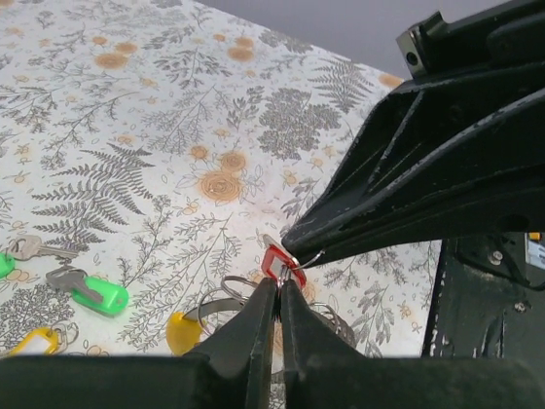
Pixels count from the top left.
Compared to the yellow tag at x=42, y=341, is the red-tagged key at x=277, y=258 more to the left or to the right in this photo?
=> right
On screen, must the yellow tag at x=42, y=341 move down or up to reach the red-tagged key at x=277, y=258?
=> up
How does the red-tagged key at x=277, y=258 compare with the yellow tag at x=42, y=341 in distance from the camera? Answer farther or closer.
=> closer
